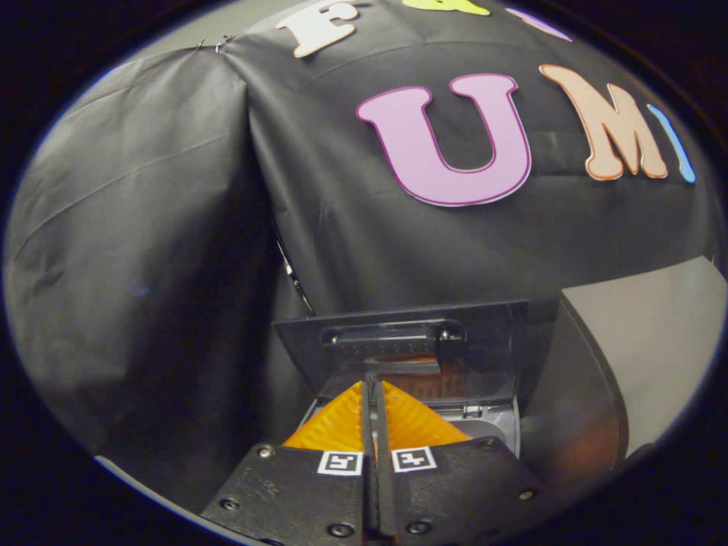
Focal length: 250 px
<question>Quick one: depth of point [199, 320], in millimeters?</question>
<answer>346 mm</answer>
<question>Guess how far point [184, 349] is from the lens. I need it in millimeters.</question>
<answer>310 mm</answer>
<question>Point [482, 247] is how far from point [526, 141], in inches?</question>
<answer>10.4 in</answer>
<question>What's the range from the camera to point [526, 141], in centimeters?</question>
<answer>31.3 cm</answer>
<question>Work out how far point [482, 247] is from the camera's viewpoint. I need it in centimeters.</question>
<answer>45.4 cm</answer>
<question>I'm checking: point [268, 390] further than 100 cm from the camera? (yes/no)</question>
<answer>no</answer>
